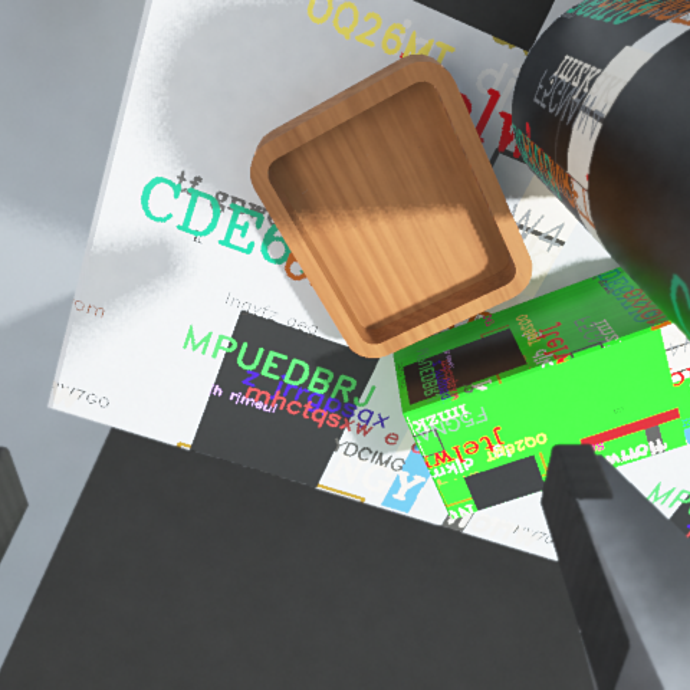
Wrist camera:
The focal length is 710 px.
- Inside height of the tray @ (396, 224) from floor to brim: 0.4 inches
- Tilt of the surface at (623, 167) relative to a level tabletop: 90 degrees
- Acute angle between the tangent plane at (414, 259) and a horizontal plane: 0 degrees
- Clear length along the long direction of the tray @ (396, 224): 2.4 inches
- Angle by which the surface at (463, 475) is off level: 0 degrees
